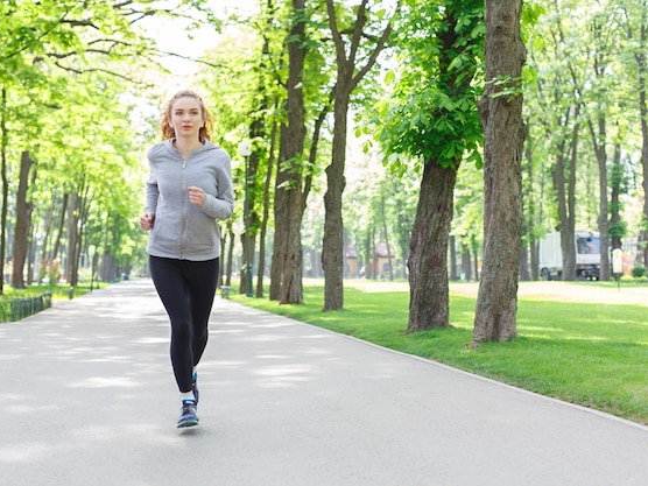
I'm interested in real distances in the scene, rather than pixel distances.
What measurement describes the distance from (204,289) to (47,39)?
14939mm

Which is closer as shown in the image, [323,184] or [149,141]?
[149,141]

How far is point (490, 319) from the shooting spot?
9.89 meters

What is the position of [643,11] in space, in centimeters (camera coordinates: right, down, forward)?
(1386, -1005, 3524)

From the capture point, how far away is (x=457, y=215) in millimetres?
51518

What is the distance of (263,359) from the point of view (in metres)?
9.30

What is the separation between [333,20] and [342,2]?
93.9 inches

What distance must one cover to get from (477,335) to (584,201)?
4599 centimetres

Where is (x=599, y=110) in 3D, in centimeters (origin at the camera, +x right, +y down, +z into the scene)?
(1215, -586, 3582)

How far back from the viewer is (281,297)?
21.9 m

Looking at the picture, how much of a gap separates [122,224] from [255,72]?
4107 cm

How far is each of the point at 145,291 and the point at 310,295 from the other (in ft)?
35.8

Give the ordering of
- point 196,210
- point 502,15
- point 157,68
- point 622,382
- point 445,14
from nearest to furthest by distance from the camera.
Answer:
point 196,210 → point 622,382 → point 502,15 → point 445,14 → point 157,68

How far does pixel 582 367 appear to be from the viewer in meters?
7.93

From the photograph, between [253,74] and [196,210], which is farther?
[253,74]

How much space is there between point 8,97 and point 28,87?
3310 mm

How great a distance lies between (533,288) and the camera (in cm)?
3134

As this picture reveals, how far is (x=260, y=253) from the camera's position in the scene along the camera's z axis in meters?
25.7

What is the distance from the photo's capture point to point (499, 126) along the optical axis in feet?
32.2

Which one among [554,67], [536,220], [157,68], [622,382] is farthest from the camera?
[536,220]

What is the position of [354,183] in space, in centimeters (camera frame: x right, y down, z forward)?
(256, -494, 6739)

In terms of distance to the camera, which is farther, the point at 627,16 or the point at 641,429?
the point at 627,16

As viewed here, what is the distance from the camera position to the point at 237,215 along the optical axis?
112 ft
